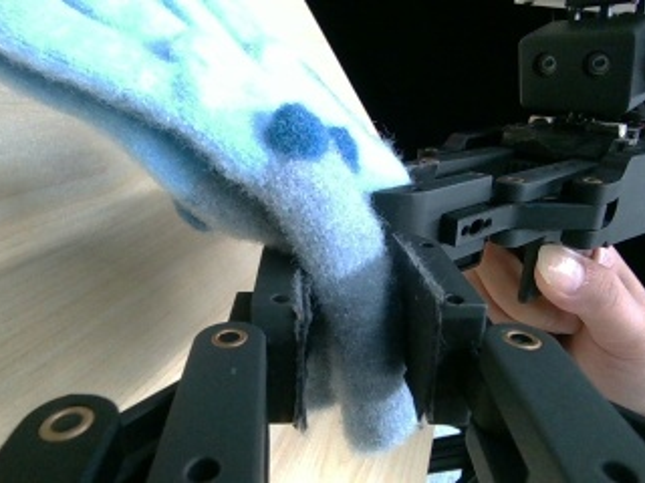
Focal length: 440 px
Operator: The point at [273, 445] and the point at [11, 312]: distance? Measure in meters. Number only.
Robot: 0.104
Operator: How far into the scene is the point at [17, 162], counting from the camera? Measure in meters. Number only.
Robot: 0.131
Operator: Looking at this photo, what's the depth of the point at [273, 445]? Measure in meters. Number only.
Robot: 0.170
